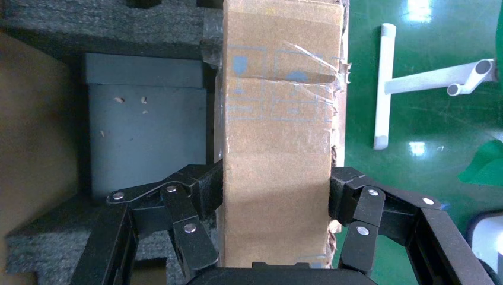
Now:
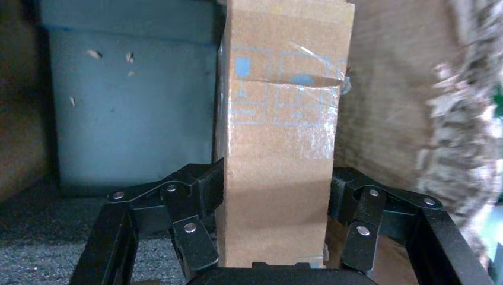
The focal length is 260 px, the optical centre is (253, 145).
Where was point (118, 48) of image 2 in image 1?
[136, 94]
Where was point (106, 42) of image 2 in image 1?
[127, 91]
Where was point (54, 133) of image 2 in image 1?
[88, 157]
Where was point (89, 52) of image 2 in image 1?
[115, 98]
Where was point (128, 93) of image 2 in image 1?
[142, 126]
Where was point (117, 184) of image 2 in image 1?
hidden
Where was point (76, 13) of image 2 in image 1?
[108, 73]
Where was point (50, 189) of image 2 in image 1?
[84, 199]
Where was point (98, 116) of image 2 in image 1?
[120, 144]
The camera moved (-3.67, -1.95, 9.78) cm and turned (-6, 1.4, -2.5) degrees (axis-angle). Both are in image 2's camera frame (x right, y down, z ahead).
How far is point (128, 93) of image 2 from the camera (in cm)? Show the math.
Match in image 1: (142, 126)
Lens distortion: small
Without the rotation = (142, 126) rotated by (6, -1.4, 2.5) degrees = (134, 93)
Parallax in x = 134 - 128 = 6 px, too small to triangulate
Depth ≈ 28.8 cm
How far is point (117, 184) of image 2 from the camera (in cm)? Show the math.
Match in image 1: hidden, so can't triangulate
Depth ≈ 30.9 cm
